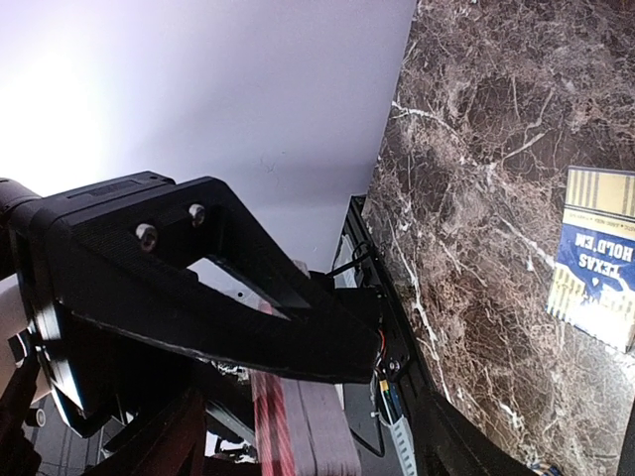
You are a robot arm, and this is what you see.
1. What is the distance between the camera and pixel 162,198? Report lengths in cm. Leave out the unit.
8.6
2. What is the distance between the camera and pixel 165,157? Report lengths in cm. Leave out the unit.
49.2
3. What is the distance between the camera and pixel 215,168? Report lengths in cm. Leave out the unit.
51.9
